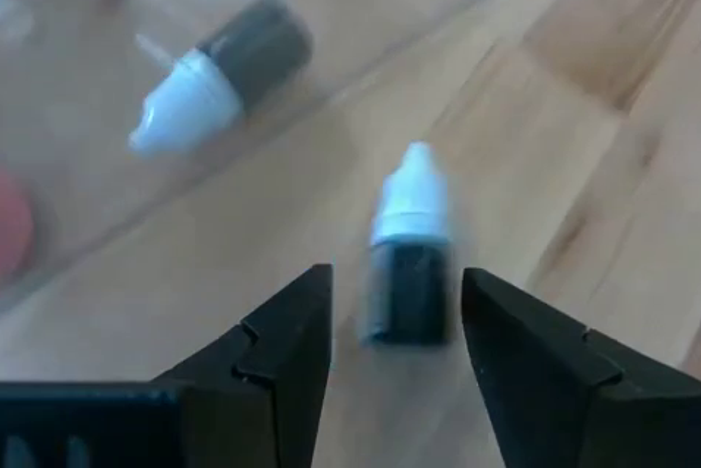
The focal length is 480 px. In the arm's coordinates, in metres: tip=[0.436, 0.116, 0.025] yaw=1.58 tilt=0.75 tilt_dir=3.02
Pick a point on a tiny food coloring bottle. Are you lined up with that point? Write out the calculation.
Tiny food coloring bottle: at (406, 270)
Spot straight below the gripper: (406, 290)
Gap right in the picture ~ 0.000 m
Gap up in the picture ~ 0.004 m
Picture right, in the arm's axes = (cos(yaw), sin(yaw)) = (cos(1.58), sin(1.58)) = (-0.009, 1.000)
Picture up, in the arm's axes = (-sin(yaw), cos(yaw)) = (-1.000, -0.009)
Move = gap right * picture right + gap up * picture up = 0.000 * (-0.009, 1.000) + 0.004 * (-1.000, -0.009) = (-0.004, 0.000) m
New position = tip + move = (0.436, 0.116) + (-0.004, 0.000) = (0.432, 0.116) m
Length of the move = sqrt((-0.004)**2 + 0.000**2) = 0.004 m
Lined up (within 0.02 m)? 0.004 < 0.02, so yes
